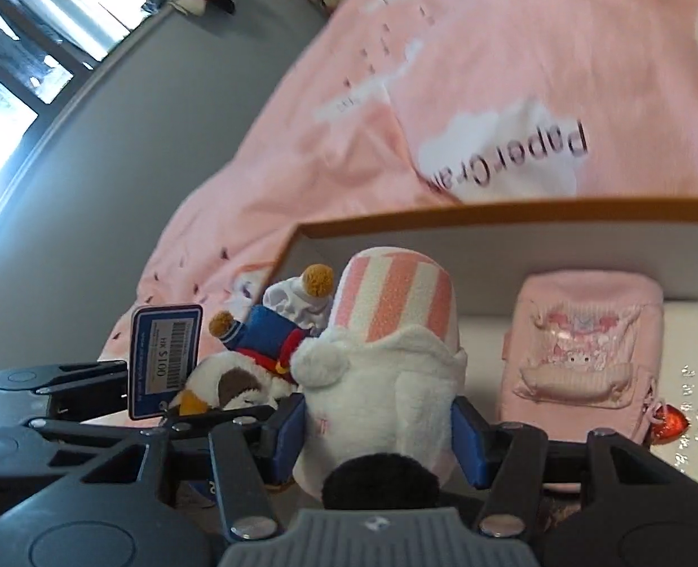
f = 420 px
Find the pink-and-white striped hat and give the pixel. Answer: (394, 296)
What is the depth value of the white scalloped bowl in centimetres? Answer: The camera can't see the white scalloped bowl from here.
